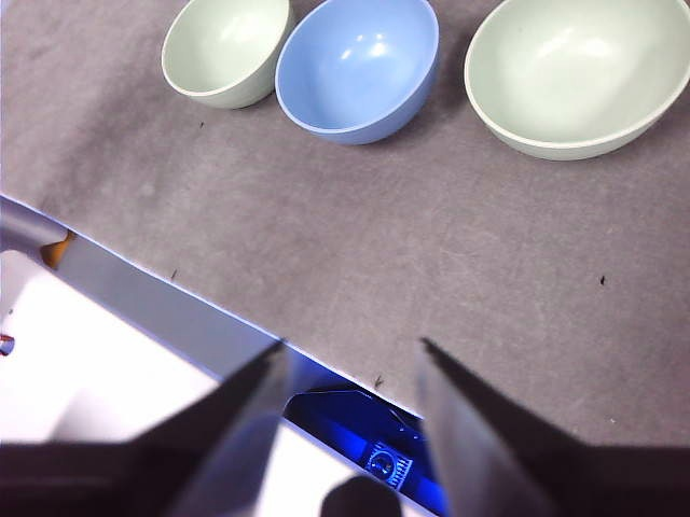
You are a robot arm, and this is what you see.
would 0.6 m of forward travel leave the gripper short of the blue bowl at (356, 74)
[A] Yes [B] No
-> [B]
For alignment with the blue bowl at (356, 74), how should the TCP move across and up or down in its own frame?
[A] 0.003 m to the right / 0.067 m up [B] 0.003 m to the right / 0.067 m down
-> [A]
